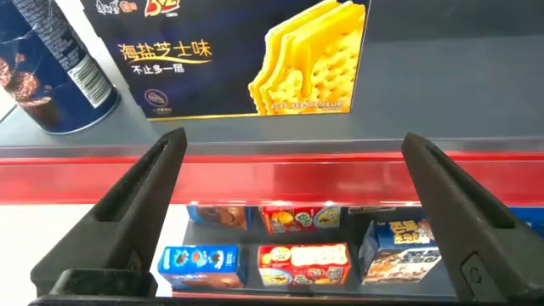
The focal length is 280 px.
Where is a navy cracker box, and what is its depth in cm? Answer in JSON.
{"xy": [255, 59], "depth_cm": 17.7}
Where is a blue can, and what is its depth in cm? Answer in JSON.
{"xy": [51, 76], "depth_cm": 19.0}
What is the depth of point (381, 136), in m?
0.20
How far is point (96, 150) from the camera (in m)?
0.21
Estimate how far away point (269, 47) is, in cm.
16.8
